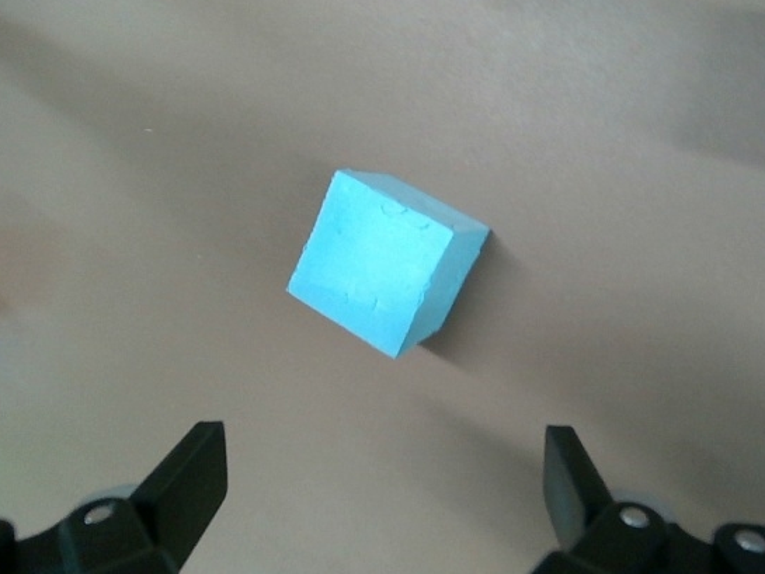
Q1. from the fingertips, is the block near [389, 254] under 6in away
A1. Yes

